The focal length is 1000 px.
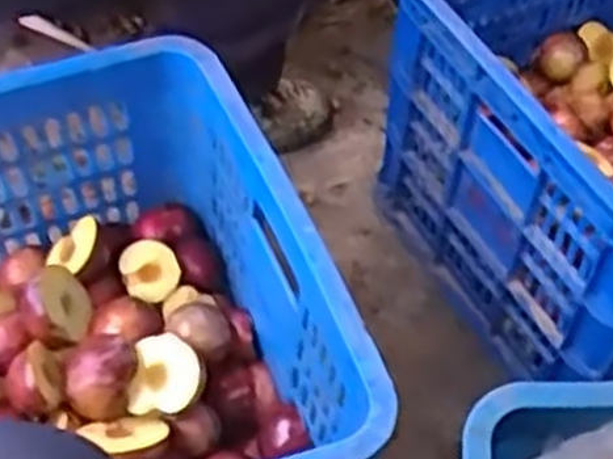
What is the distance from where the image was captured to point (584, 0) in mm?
998

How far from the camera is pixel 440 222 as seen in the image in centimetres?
95.5

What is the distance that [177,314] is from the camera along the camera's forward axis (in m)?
0.797

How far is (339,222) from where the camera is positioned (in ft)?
3.448

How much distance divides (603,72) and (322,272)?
1.555ft

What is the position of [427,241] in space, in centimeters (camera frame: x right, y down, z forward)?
(12.4, 1.3, 102.2)

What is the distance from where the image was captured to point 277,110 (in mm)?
1079

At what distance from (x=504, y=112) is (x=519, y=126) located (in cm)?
2.1

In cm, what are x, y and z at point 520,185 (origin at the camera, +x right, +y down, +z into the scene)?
(17.4, -3.6, 80.1)

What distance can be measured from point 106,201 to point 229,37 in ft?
0.698

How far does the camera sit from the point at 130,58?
2.418 feet

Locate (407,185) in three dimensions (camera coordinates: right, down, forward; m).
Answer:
(0.103, -0.045, 1.016)

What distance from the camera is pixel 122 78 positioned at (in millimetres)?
742

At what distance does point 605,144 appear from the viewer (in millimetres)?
922

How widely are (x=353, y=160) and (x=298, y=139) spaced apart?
0.065 m

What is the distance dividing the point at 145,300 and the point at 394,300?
0.251 meters

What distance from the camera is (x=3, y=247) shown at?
849 mm

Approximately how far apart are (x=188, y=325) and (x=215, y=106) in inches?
6.85
